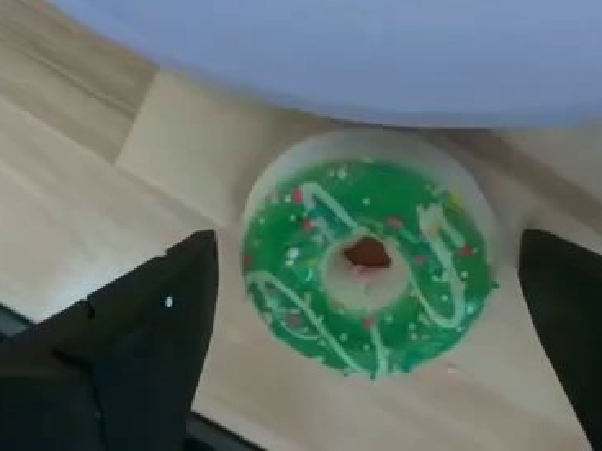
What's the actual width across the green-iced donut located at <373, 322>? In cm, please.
4.3 centimetres

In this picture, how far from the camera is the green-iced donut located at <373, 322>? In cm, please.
9.9 centimetres

